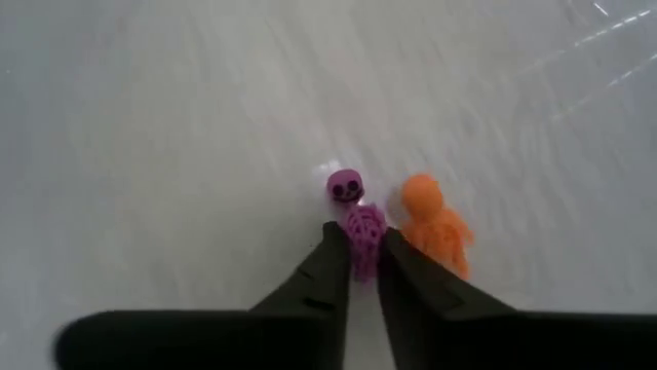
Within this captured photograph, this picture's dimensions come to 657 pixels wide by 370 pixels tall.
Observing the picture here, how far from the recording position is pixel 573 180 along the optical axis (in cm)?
10.3

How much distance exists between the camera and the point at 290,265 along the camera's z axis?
0.315 ft

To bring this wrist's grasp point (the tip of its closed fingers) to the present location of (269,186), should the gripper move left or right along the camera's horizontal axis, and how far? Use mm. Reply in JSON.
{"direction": "left", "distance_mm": 29}

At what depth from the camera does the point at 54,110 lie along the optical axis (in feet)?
0.31

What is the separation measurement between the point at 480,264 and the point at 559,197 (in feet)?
0.11

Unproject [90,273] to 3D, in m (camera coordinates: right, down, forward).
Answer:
(-0.067, 0.024, 0.090)

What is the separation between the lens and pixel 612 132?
10.5cm

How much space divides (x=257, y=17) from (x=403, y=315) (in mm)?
95

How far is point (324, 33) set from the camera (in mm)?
103

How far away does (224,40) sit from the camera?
10.1 centimetres

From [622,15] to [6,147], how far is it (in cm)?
19.4

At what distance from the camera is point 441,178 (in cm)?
10.1

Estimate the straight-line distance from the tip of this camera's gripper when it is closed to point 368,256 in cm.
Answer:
1.5

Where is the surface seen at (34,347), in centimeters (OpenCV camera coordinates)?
(-7.9, 4.3, 8.7)

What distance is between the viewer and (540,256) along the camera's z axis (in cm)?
10.0

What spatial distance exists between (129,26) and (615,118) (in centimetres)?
15.5

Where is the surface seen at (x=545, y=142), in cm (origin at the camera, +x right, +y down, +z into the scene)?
(6.6, -1.4, 10.3)

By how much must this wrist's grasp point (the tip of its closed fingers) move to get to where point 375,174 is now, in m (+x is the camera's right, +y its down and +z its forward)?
(0.002, -0.022, -0.009)

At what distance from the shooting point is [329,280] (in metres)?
0.07

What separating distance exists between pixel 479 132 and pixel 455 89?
0.01 m

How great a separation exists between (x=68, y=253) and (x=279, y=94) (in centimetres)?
7.4
